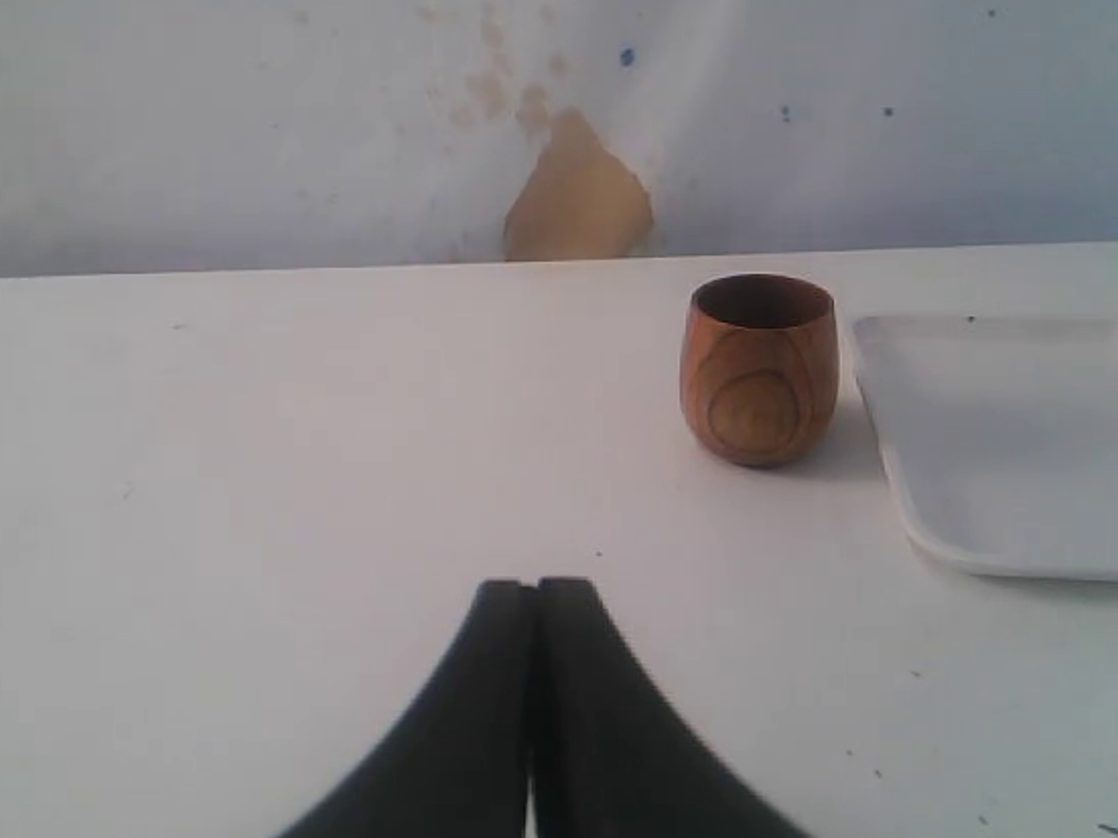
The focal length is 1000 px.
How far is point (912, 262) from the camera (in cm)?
70.3
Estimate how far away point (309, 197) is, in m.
0.747
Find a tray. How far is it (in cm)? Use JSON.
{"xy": [1029, 437], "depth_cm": 49.0}
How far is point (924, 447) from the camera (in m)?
0.487
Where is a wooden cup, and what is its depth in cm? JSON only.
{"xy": [759, 366], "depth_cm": 45.3}
